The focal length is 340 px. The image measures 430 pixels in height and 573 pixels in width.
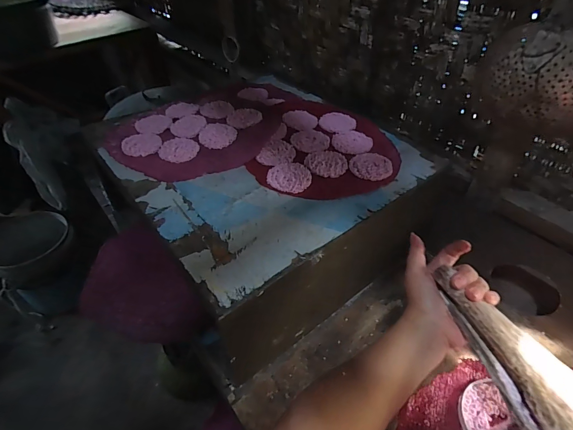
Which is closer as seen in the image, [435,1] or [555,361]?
[555,361]

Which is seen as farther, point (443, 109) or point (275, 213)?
point (443, 109)

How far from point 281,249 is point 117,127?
1.680 feet

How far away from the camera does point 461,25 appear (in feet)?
2.284

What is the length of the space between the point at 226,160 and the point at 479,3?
575 mm

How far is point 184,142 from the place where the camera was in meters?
0.698

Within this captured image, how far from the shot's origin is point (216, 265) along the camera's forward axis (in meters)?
0.480

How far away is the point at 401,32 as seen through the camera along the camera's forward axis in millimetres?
811

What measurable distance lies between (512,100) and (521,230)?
27.4 cm

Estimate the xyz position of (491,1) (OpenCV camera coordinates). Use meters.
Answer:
(0.388, -0.404, 0.640)

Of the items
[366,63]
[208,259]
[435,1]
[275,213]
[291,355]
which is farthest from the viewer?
[366,63]

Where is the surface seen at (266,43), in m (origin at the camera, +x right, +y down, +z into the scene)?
(-0.074, -0.619, 1.222)

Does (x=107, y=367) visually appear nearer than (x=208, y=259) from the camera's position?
No

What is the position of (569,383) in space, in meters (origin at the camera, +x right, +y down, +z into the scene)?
(0.241, 0.144, 0.290)

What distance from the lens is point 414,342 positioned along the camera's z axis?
34.4 centimetres

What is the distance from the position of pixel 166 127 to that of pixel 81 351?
46.84 inches

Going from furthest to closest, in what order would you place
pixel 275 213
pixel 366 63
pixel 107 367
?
pixel 107 367
pixel 366 63
pixel 275 213

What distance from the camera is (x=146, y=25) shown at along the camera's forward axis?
1.602 meters

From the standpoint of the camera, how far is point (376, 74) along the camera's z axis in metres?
0.926

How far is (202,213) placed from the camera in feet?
1.829

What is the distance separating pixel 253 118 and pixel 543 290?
26.90 inches

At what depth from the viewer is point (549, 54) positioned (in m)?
0.461

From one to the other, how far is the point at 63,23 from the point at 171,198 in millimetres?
1528
